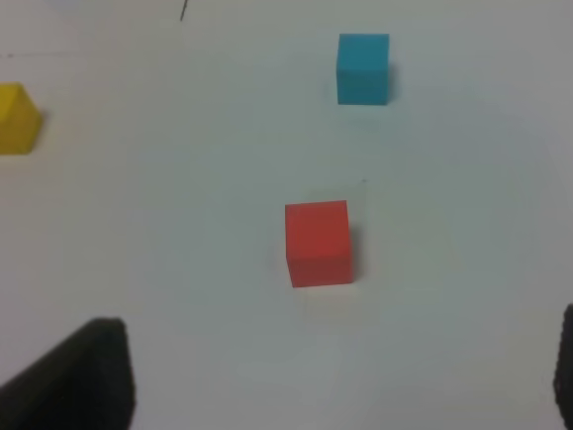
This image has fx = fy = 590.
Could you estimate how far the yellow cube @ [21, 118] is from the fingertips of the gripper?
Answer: 44.1 cm away.
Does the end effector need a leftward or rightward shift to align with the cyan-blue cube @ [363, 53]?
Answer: Right!
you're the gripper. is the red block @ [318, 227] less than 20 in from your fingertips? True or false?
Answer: true
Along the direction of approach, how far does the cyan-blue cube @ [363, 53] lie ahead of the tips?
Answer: I'd say 37.5 cm.
